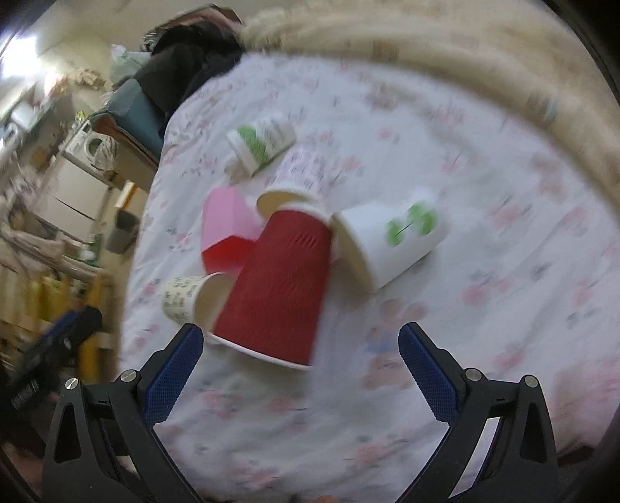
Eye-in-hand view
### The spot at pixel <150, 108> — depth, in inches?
17.3 inches

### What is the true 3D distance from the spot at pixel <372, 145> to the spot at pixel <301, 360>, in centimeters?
25.5 centimeters

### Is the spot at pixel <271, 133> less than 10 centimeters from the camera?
no

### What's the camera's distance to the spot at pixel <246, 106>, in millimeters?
395 millimeters

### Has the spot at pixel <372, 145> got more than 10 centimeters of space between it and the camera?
yes

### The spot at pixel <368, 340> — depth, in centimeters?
18.6 centimeters

